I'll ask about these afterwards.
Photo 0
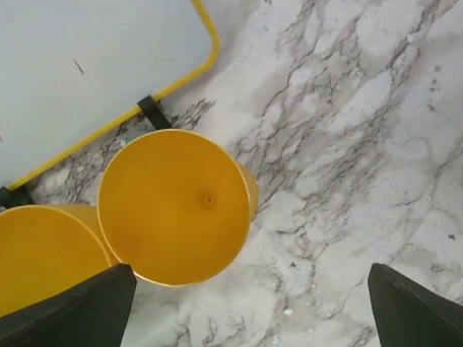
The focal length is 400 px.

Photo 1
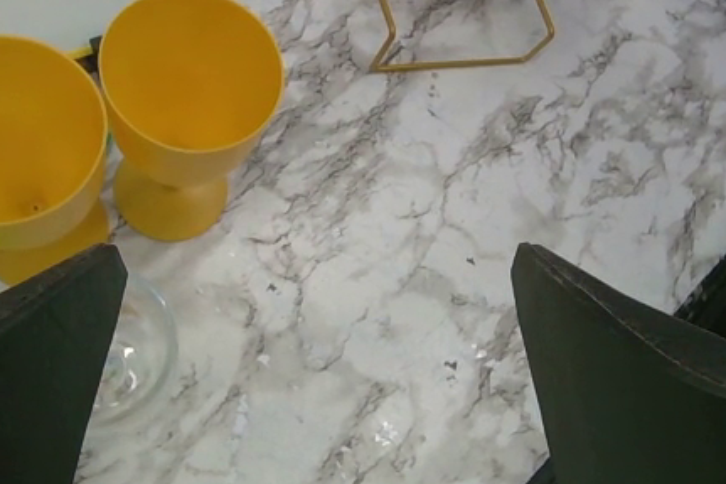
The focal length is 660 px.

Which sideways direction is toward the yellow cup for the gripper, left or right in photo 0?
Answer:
left
